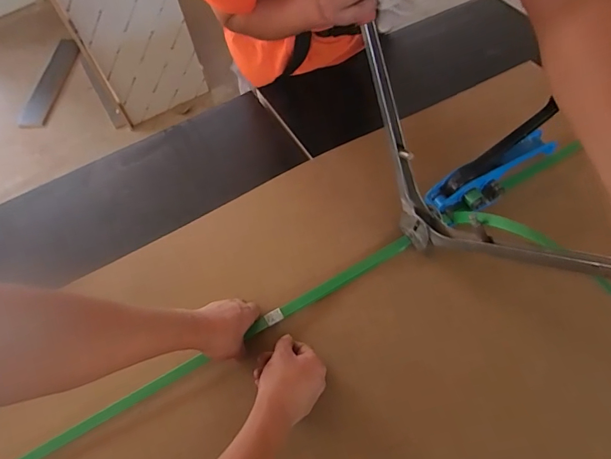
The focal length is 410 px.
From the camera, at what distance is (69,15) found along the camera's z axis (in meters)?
1.45

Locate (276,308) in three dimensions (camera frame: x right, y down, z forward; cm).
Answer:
(-4.4, 11.9, 61.6)

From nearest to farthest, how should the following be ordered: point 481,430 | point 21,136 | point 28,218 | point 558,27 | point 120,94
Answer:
1. point 558,27
2. point 481,430
3. point 28,218
4. point 120,94
5. point 21,136

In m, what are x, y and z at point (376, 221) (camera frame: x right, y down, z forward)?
(0.120, -0.013, 0.688)

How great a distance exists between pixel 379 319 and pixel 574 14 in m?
0.44

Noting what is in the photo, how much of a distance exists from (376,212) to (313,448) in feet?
1.23

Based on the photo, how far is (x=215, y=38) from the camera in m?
1.75

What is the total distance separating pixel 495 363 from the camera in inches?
22.48

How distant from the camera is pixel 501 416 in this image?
0.53 meters

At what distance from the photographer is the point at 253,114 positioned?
33.68 inches

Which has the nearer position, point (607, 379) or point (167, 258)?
point (607, 379)

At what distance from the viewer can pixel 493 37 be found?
3.288 feet

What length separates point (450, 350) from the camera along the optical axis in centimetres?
58.9

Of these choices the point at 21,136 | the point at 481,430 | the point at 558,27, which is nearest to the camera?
the point at 558,27

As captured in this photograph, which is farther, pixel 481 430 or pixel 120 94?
pixel 120 94

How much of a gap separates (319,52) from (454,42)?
15.56 inches

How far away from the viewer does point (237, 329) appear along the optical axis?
52.9cm

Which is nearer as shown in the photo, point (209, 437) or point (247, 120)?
point (209, 437)

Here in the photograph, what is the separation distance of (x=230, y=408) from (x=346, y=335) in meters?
0.19

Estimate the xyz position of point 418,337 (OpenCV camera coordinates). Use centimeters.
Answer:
(16.9, 16.0, 60.3)

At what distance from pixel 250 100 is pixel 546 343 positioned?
0.70 meters

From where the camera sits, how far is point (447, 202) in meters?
0.69

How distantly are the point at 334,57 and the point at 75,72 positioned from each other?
1.75 m
